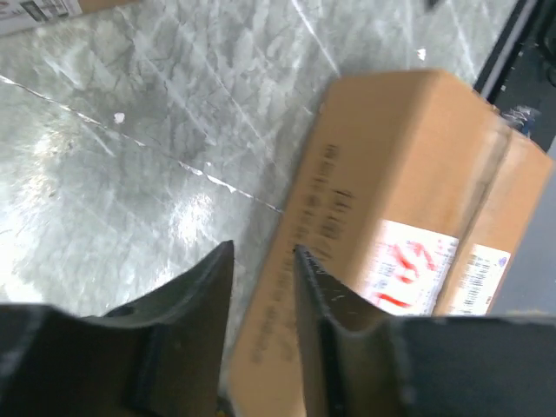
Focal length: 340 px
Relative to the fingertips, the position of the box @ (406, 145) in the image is higher.
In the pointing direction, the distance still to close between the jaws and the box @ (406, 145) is 0.059 metres.
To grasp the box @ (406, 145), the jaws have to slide right.
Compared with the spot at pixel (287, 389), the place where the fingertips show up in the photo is higher.
